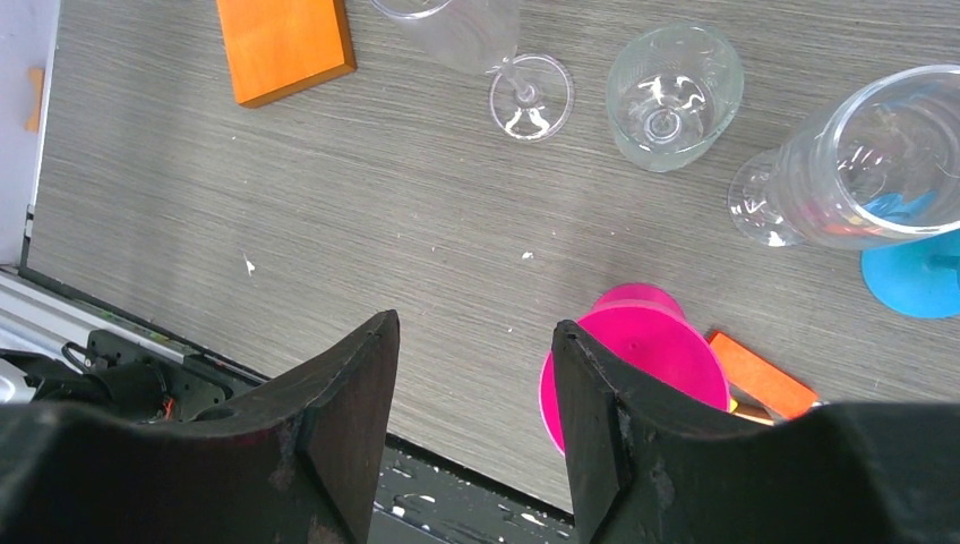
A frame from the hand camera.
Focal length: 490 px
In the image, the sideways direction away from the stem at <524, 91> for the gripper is left.
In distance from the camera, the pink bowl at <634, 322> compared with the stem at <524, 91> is closer.
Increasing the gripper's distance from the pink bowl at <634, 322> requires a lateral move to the left.
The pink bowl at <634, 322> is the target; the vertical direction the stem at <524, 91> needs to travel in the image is down.
